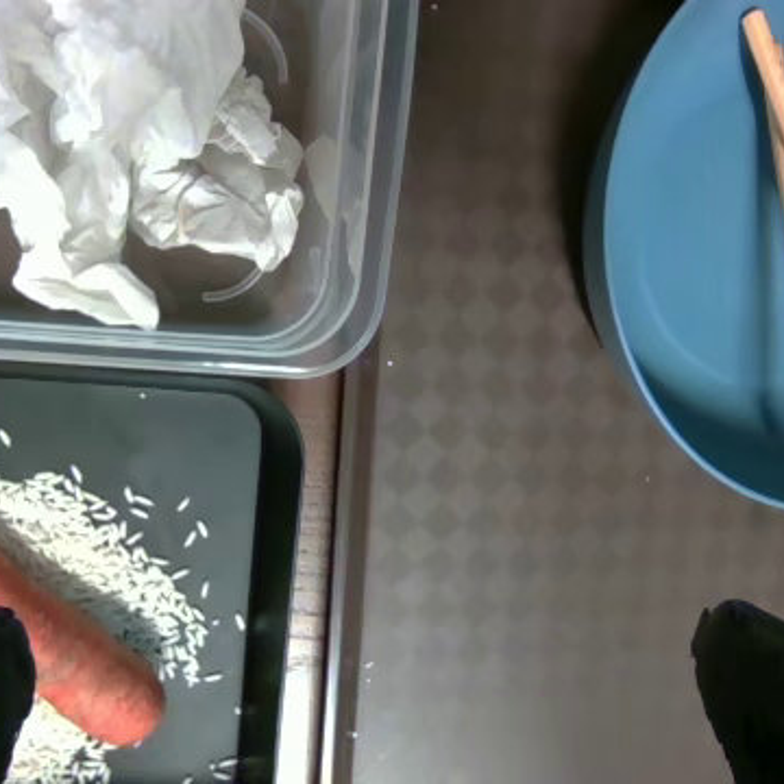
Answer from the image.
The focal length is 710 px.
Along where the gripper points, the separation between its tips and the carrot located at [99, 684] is 90 millimeters.
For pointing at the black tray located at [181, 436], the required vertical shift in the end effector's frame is down.
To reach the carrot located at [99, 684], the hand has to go left.
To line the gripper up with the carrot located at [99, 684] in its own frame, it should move 82 millimeters left and 111 millimeters down.
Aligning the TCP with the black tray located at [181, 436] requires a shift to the left.
